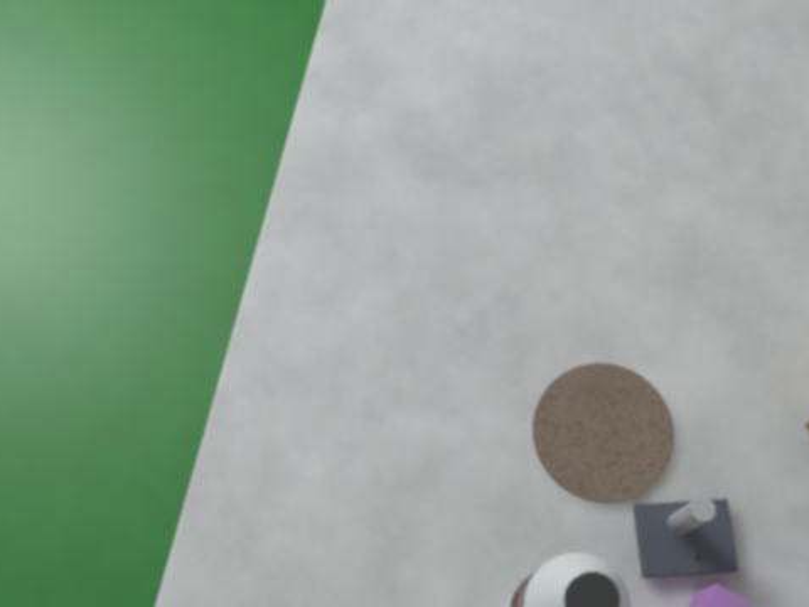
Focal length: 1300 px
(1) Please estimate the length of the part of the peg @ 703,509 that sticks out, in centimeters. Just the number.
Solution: 6
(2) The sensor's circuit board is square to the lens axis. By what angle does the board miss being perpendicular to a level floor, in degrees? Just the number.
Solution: 72
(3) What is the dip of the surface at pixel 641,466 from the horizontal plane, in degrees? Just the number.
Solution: 0
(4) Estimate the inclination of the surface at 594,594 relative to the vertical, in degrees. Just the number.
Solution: 90
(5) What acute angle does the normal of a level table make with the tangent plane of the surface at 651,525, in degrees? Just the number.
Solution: 90
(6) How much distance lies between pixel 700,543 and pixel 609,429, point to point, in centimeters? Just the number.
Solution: 10
